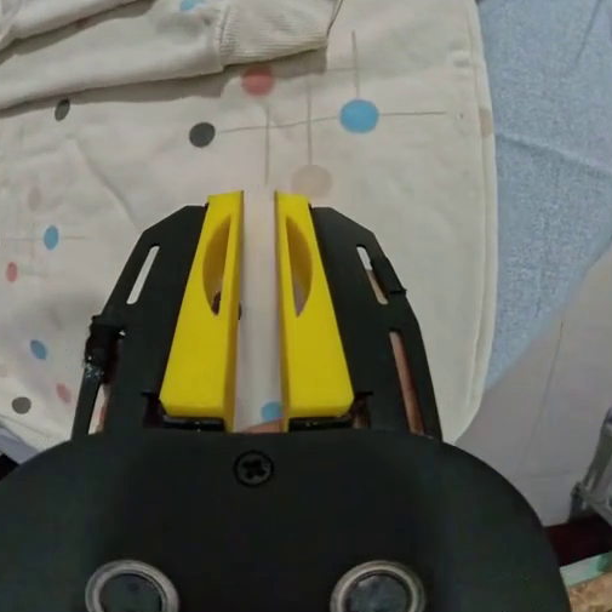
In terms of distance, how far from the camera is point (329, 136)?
15.0 cm

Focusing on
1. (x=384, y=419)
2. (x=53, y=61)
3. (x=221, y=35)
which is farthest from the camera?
(x=53, y=61)

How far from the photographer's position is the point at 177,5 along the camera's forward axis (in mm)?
138

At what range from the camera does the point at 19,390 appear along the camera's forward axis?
0.734 ft

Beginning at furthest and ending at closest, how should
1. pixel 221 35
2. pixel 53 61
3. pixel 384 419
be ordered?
pixel 53 61 > pixel 221 35 > pixel 384 419

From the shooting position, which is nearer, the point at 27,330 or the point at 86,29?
the point at 86,29

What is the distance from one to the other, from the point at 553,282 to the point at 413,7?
161 millimetres

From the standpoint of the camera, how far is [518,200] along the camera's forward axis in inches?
5.88

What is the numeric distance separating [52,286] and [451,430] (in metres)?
0.265

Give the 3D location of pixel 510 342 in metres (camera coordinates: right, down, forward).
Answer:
(0.106, 0.024, 0.164)

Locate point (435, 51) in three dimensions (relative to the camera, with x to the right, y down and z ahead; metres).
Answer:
(0.071, -0.122, 0.132)

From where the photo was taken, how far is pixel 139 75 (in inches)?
6.01

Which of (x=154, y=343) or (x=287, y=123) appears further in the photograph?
(x=287, y=123)

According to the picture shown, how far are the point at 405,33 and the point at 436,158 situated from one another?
0.225 feet

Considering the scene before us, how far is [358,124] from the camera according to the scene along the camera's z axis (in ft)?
0.480

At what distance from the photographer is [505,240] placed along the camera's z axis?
0.506ft

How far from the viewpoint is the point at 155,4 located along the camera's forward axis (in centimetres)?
14.4

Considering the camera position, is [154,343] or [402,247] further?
[402,247]

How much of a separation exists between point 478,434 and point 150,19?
1.060ft

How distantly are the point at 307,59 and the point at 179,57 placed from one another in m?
0.074

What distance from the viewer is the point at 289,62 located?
0.145 metres

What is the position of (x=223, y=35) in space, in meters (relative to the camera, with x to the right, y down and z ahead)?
(-0.041, -0.139, 0.134)
